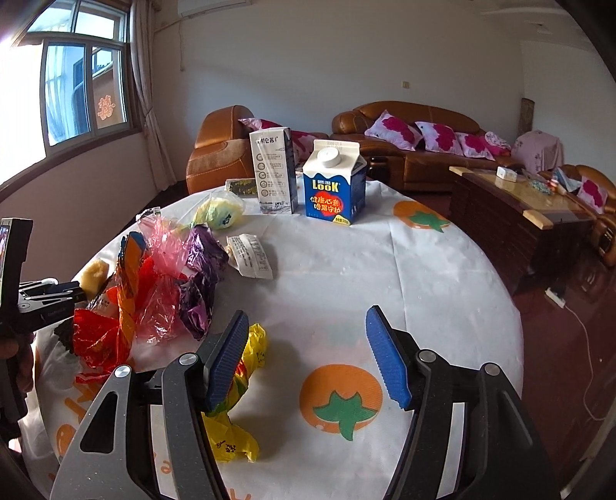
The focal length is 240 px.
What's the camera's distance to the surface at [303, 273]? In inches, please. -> 9.7
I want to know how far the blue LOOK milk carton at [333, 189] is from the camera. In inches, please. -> 12.3
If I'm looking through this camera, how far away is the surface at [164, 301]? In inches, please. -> 6.7
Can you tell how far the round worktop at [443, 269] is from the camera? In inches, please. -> 8.8
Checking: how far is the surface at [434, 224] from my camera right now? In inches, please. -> 11.6
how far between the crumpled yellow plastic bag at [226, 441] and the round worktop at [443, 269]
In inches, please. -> 9.6
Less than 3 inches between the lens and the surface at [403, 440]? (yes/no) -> no
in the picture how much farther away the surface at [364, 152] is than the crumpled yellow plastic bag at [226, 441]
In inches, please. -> 63.7
